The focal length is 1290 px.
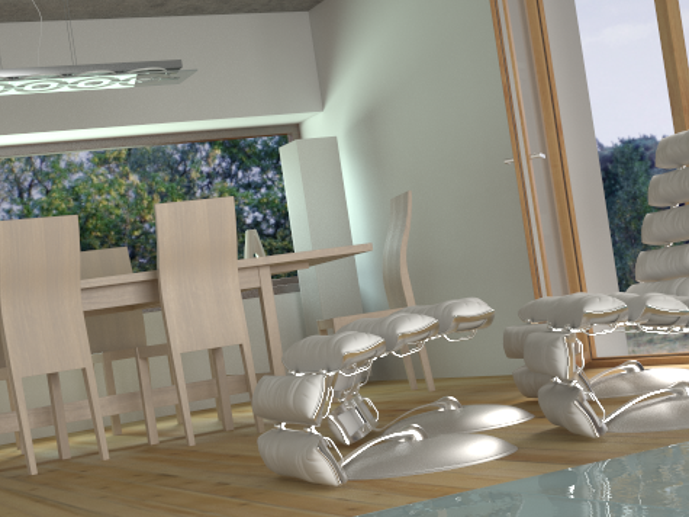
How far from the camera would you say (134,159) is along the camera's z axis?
832 cm

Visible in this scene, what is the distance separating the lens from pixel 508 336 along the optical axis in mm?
4990

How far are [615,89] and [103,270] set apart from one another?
1433cm

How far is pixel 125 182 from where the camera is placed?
326 inches

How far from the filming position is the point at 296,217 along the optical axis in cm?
801

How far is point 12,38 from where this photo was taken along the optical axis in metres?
7.62

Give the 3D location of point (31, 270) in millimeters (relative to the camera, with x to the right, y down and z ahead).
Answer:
(-1267, 50, 5171)

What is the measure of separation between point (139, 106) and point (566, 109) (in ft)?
8.94

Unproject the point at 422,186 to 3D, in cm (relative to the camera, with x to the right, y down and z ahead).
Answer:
(45, -41, 743)

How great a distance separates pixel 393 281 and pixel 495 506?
396 centimetres

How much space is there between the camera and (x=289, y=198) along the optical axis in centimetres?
808

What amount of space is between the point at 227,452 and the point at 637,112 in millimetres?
16475

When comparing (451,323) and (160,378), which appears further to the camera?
(160,378)

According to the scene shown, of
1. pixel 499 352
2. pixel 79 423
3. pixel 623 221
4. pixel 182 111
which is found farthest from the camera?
pixel 623 221

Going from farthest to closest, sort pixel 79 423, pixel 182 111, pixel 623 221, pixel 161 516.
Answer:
pixel 623 221 > pixel 182 111 > pixel 79 423 > pixel 161 516

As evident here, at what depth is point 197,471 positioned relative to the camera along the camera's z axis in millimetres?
4262

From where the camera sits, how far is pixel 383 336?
3.44 meters

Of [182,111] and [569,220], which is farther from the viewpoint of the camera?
[182,111]

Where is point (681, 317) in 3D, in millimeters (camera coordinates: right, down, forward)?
(909, 160, 3493)

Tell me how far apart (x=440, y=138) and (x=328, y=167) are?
0.99 metres

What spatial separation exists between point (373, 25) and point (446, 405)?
3794mm

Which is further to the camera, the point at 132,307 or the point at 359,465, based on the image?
the point at 132,307

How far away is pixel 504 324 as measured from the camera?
683 centimetres
